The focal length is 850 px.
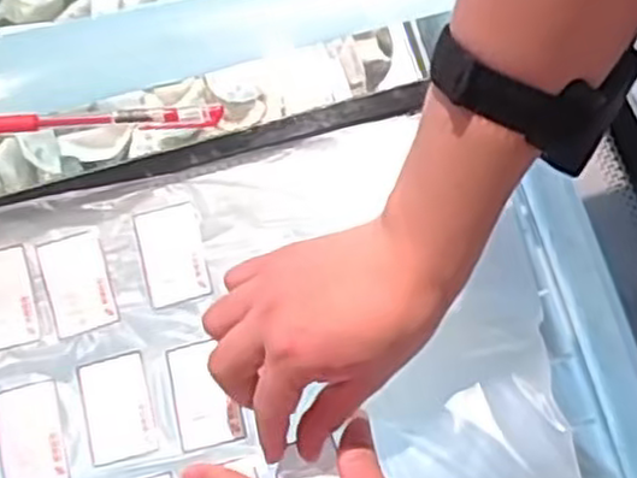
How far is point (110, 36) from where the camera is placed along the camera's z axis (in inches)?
21.46

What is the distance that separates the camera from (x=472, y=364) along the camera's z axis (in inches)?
18.69

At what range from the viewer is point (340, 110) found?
1.707ft

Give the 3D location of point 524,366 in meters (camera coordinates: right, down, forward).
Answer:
(0.116, 0.072, 0.474)

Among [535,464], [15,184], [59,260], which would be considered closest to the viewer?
[535,464]

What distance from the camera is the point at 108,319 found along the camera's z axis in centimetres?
50.9

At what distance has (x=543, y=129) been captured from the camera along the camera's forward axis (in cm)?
37.6

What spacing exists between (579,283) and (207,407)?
0.268 meters

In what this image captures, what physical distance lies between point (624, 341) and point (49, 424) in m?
0.342

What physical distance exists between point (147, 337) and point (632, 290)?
295 millimetres

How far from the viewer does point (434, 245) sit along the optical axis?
0.402 m

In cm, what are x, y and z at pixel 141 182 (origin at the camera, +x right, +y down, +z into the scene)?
(-10.6, -3.4, 52.4)

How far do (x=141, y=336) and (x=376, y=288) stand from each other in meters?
0.162

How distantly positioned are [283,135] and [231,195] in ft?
0.160

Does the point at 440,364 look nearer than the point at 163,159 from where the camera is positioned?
Yes

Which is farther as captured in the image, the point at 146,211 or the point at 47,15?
the point at 47,15

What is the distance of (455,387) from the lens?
0.475 metres

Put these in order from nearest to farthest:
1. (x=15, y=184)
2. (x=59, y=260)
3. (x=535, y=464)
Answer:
1. (x=535, y=464)
2. (x=59, y=260)
3. (x=15, y=184)

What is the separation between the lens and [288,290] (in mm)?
428

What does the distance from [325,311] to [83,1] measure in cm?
45.7

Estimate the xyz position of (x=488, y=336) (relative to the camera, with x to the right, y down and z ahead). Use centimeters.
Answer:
(9.6, 5.5, 47.5)

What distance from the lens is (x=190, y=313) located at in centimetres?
50.3

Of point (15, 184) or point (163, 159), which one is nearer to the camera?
point (163, 159)
